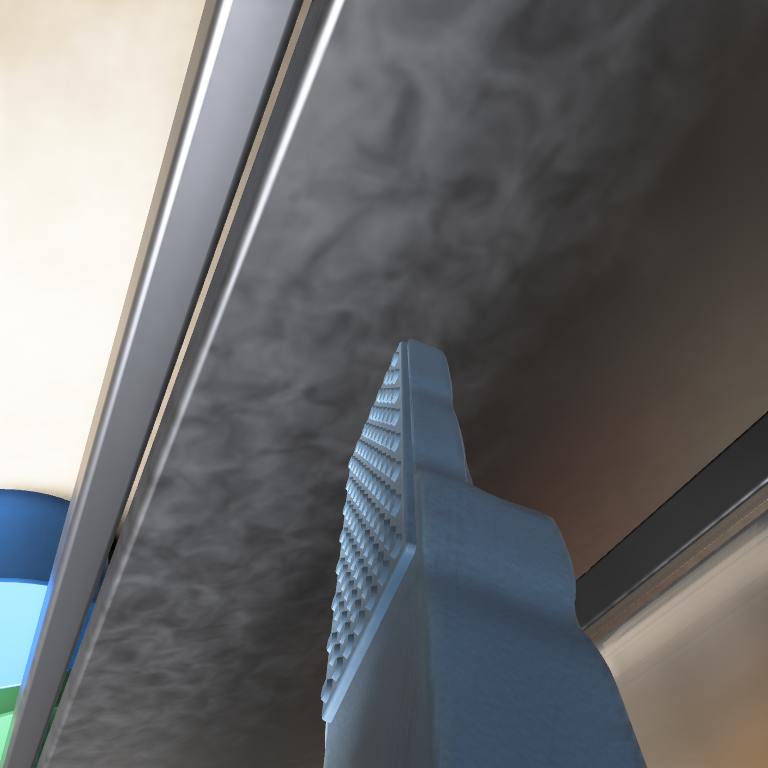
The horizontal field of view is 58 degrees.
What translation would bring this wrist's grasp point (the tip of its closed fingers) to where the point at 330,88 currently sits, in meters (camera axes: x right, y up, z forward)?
(-0.037, 0.221, 0.358)

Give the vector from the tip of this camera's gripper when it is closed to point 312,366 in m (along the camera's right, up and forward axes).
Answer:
(-0.071, 0.022, 0.562)

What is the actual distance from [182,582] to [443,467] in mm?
934

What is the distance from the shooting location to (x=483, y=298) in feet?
2.29

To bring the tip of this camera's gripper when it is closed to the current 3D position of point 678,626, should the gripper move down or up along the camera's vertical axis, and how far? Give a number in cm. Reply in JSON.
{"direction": "down", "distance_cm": 4.6}

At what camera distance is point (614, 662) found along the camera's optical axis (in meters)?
0.15

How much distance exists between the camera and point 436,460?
0.10 metres

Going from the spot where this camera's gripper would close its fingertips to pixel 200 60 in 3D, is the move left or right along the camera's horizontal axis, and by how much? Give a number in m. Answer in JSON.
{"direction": "left", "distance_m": 0.137}

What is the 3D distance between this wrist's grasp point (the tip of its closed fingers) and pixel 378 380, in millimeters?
604

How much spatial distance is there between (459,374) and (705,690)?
0.65m

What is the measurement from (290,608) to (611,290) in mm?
694

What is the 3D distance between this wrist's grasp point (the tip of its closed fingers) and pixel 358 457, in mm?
13

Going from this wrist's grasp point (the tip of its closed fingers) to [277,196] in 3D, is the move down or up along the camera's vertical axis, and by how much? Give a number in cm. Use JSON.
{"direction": "up", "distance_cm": 15.6}

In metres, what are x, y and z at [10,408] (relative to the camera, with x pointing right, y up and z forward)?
(-0.621, -0.041, 1.138)

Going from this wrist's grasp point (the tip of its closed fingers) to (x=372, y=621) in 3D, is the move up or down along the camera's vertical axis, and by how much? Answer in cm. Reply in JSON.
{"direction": "down", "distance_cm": 2.5}

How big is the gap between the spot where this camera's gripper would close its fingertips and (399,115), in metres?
0.44

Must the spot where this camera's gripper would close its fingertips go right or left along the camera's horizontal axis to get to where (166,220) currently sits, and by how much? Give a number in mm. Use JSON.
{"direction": "left", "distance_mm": 188}

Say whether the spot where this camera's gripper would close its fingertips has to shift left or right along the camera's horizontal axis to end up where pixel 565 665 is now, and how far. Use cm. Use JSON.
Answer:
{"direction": "right", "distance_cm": 2.0}

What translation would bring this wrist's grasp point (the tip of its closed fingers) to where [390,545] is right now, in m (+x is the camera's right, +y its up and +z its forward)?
(0.003, -0.016, -0.063)

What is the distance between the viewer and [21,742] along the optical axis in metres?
1.31
